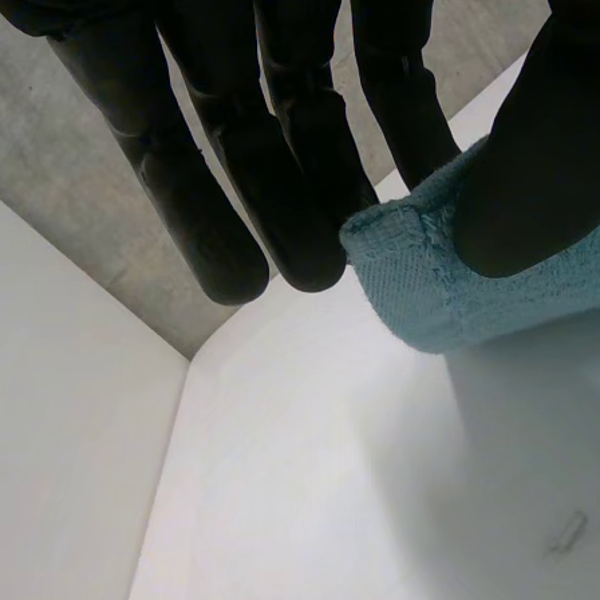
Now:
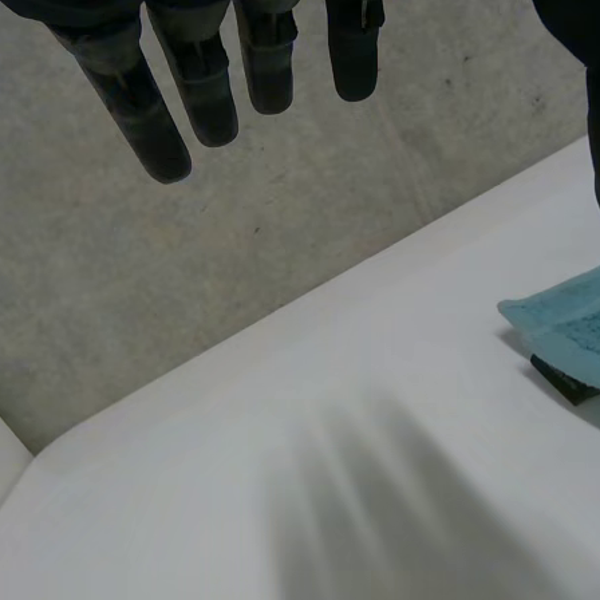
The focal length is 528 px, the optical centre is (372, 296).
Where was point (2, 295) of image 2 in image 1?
[128, 227]
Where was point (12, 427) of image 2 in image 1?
[166, 340]
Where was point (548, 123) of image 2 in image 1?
out of view
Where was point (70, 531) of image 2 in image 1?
[248, 392]
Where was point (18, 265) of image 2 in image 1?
[133, 198]
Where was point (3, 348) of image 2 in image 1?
[141, 274]
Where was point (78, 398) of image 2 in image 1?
[212, 306]
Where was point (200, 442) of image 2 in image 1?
[335, 305]
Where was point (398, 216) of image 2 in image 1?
[466, 74]
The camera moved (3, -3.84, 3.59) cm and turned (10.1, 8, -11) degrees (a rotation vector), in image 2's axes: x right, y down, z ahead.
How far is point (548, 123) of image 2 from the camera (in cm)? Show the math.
In image 1: out of view, so can't triangulate
Depth by eye: about 73.2 cm
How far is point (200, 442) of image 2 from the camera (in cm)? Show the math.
In image 1: (335, 305)
Lens distortion: small
With the camera's turn undone = (335, 305) rotated by (-10.1, -8, 11) degrees = (248, 385)
Shift in y = 385 - 442 = -57 px
Pixels from centre = 385 - 296 = 89 px
Depth = (focal length * move down - pixels from centre * move ahead) / shift = (528 * (-3.84) - 89 * 3.59) / (-57) = (-2027.52 - 319.51) / (-57) = -2347.03 / (-57) = 41.2 cm
